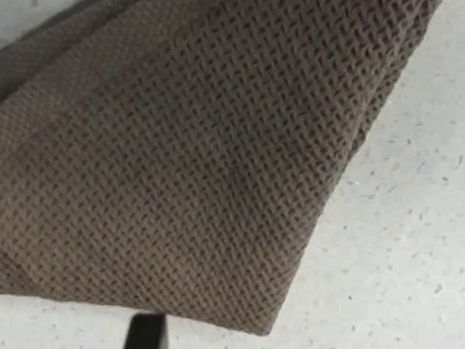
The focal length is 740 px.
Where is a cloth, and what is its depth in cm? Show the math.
Location: (182, 151)
Edge pixels: (76, 2), (248, 333)
Size in pixels = √((248 - 76)² + (333 - 2)²) = 373 px
Physical size ≈ 16.4 cm
Distance = focal length · physical size / size in pixels = 740 · 16.4 / 373 = 32.5 cm
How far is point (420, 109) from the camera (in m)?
0.320
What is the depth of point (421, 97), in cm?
31.6
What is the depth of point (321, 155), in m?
0.295
